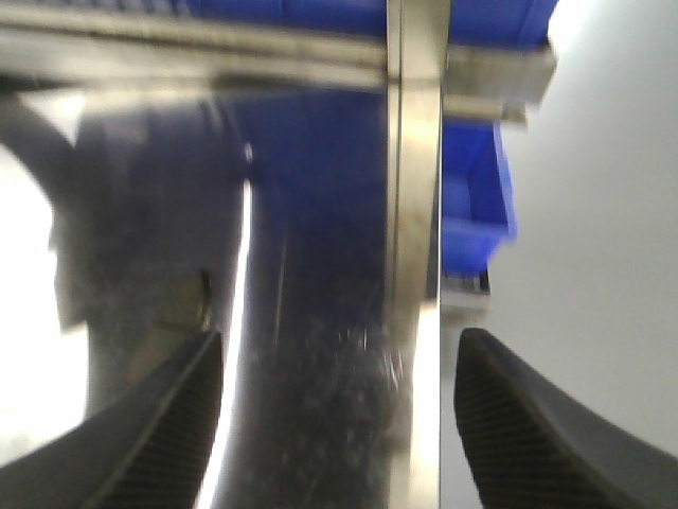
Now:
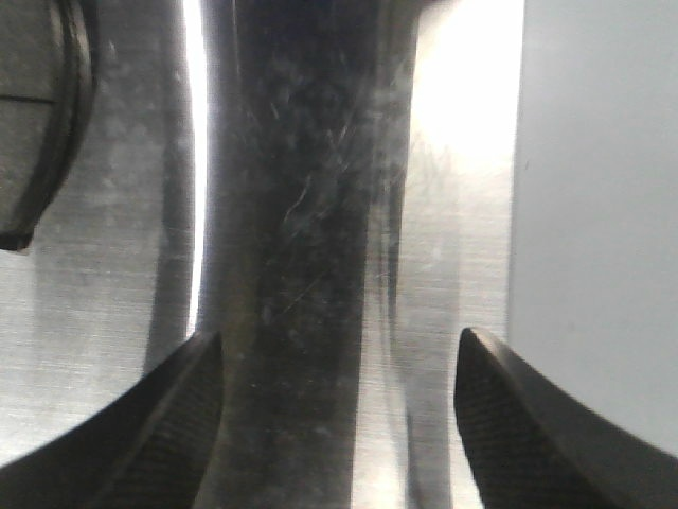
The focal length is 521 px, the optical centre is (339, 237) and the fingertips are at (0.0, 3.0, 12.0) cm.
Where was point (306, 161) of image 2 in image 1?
[321, 369]
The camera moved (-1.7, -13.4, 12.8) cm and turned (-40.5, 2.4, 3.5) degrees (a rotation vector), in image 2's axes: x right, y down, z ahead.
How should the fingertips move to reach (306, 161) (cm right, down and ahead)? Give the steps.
In image 1: (321, 369)
Lens distortion: small
Without the rotation = (321, 369) rotated by (40.5, -2.4, -3.5) degrees = (292, -18)
Shift in y = -18 - 161 = -179 px
Pixels from centre = -18 - 237 = -255 px
Depth = (focal length * move down - pixels from centre * move ahead) / shift = (521 * (-13.4) - (-255) * 12.8) / (-179) = (-6981.4 - (-3264)) / (-179) = -3717.4 / (-179) = 20.8 cm
Right of the camera = (x - centre x) * depth / focal length = (306 - 339) * 20.8 / 521 = -1.3 cm
Down from the camera = (y - centre y) * depth / focal length = (161 - 237) * 20.8 / 521 = -3.0 cm
From the fingertips = (right, down, depth) - fingertips = (-1.3, -3.0, 20.8) - (0.0, 3.0, 12.0) = (-1.3, -6.0, 8.8) cm
Between the fingers? no
